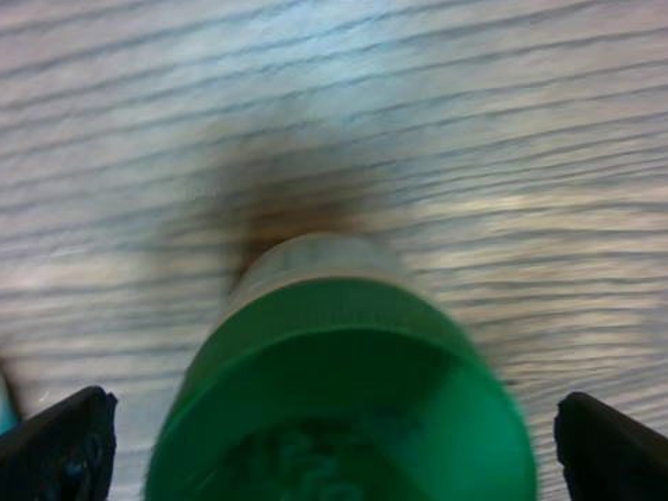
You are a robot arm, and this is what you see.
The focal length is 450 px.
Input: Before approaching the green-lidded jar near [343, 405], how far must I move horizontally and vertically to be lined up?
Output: left: 0.0 inches, up: 0.8 inches
